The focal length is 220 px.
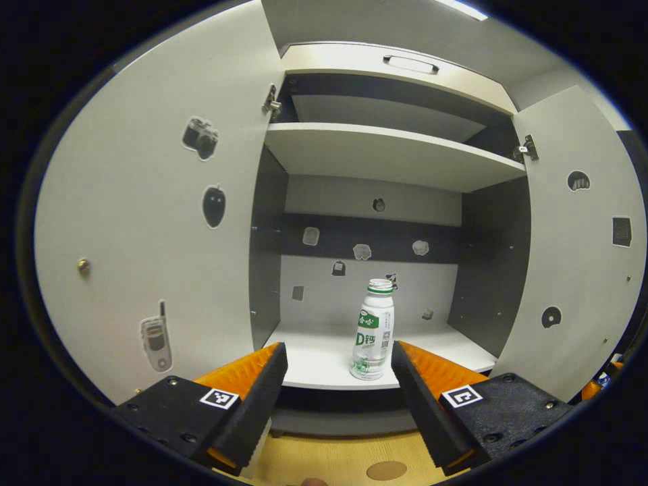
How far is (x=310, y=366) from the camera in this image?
0.336 m

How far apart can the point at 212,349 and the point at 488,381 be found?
215 millimetres

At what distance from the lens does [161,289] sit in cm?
11.0

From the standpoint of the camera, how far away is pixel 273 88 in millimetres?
245

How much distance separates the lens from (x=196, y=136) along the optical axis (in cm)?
12.8

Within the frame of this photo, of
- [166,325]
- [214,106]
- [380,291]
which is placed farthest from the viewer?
[380,291]

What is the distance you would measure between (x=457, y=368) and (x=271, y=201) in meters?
0.430

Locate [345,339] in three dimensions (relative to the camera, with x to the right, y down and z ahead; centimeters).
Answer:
(4.9, 26.0, 46.5)

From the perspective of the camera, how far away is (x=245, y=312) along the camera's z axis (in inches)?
10.07

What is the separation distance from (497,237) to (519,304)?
181 millimetres

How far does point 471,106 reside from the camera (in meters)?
0.300

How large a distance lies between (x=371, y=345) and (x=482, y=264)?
0.360m

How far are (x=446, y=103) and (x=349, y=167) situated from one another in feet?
0.980

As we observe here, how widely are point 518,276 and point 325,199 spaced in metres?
0.494

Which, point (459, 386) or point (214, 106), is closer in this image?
point (459, 386)

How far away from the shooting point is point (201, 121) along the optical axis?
0.127m

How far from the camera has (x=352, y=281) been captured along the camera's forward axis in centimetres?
54.4

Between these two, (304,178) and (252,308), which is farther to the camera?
(304,178)

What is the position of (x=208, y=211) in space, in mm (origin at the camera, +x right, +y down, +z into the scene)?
(-103, -32, 171)

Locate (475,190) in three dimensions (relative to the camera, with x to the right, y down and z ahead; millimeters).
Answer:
(405, -164, 462)

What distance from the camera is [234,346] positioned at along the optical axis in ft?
0.695

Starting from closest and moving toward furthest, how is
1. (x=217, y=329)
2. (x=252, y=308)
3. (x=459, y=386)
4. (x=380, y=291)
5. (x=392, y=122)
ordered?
(x=459, y=386) < (x=217, y=329) < (x=380, y=291) < (x=252, y=308) < (x=392, y=122)

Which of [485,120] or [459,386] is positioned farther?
[485,120]
